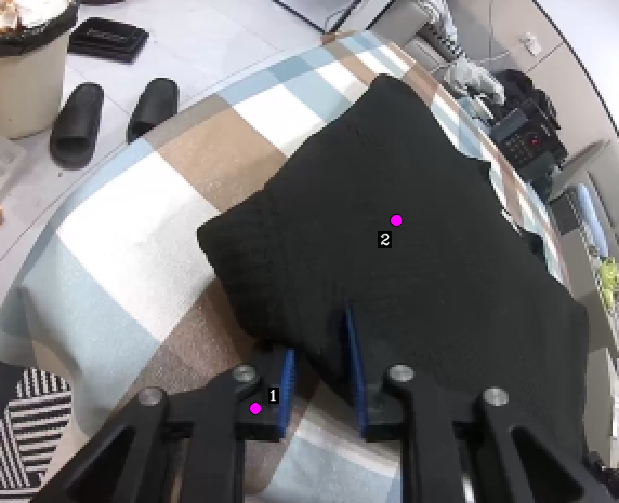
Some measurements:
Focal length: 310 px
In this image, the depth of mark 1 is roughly 7.3 cm.
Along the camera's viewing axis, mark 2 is 17.7 cm out.
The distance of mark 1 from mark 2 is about 13.6 cm.
